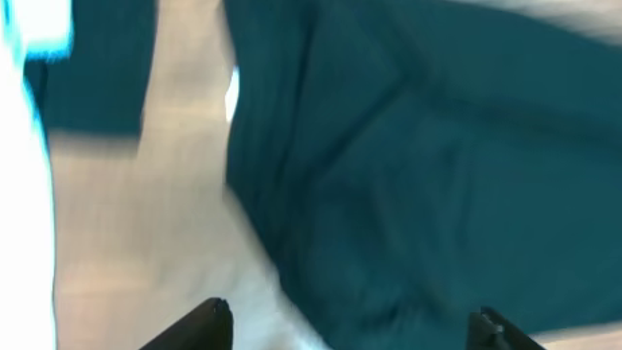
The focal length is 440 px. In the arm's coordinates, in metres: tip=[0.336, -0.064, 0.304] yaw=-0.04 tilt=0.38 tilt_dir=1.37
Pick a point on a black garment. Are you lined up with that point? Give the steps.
Black garment: at (488, 160)
Going straight down, the gripper lands at: (330, 178)
Gap right in the picture ≈ 0.146 m
Gap up in the picture ≈ 0.017 m
Picture right, in the arm's axes = (cos(yaw), sin(yaw)) = (cos(-0.04), sin(-0.04)) = (0.999, -0.040)
Picture up, in the arm's axes = (-sin(yaw), cos(yaw)) = (0.040, 0.999)
Move = gap right × picture right + gap up × picture up = 0.146 × (0.999, -0.040) + 0.017 × (0.040, 0.999) = (0.147, 0.011) m
Goal = tip + move = (0.336, -0.064) + (0.147, 0.011) = (0.483, -0.053) m
Length of the move = √(0.147² + 0.011²) = 0.147 m
Lined up (within 0.02 m)? 0.147 ≥ 0.02, so no
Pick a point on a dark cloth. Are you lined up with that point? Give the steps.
Dark cloth: at (89, 86)
Going straight down, the gripper lands at: (330, 178)
Gap right in the picture ≈ -0.211 m
Gap up in the picture ≈ 0.080 m
Picture right, in the arm's axes = (cos(yaw), sin(yaw)) = (cos(-0.04), sin(-0.04)) = (0.999, -0.040)
Picture up, in the arm's axes = (-sin(yaw), cos(yaw)) = (0.040, 0.999)
Move = gap right × picture right + gap up × picture up = -0.211 × (0.999, -0.040) + 0.080 × (0.040, 0.999) = (-0.208, 0.088) m
Goal = tip + move = (0.336, -0.064) + (-0.208, 0.088) = (0.128, 0.024) m
Length of the move = √((-0.208)² + 0.088²) = 0.226 m
Lined up (within 0.02 m)? 0.226 ≥ 0.02, so no
